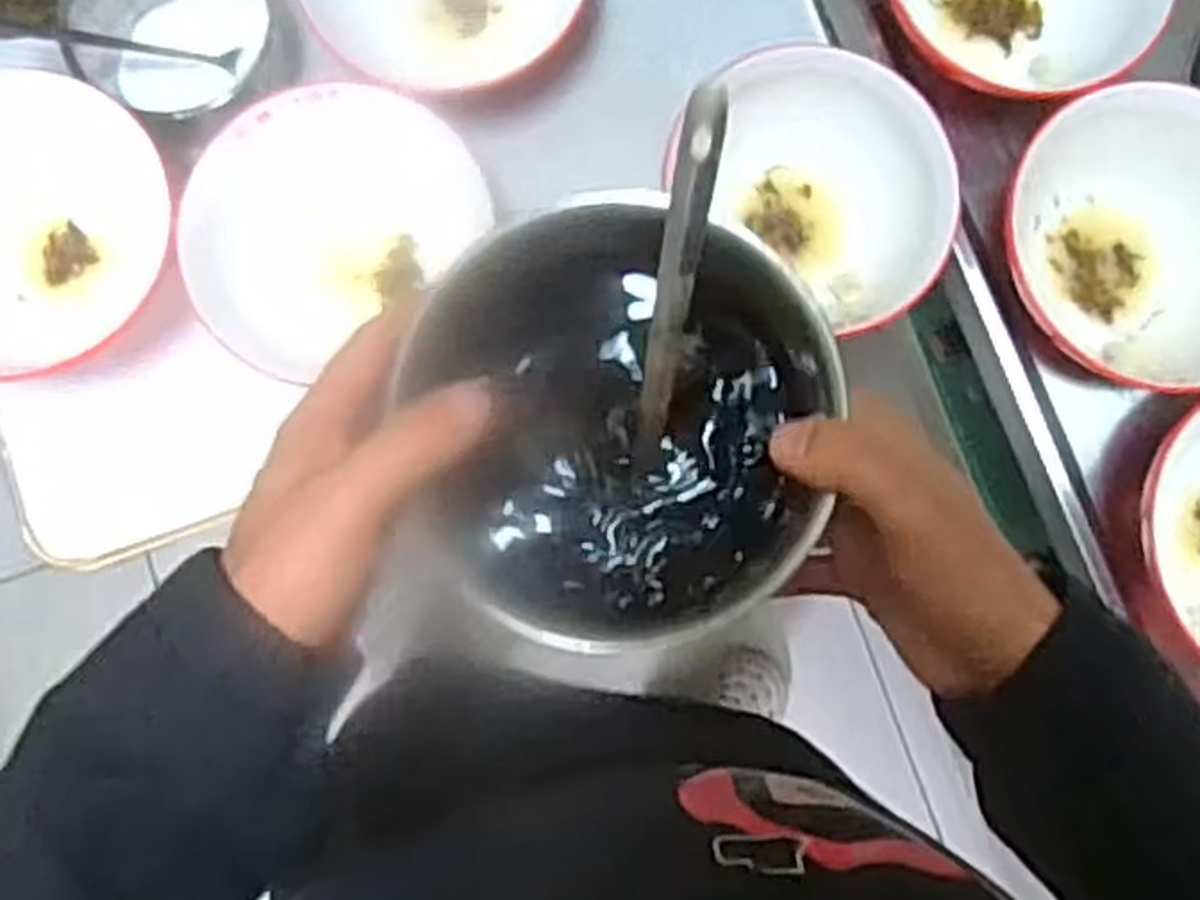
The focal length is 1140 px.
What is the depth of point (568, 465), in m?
0.393
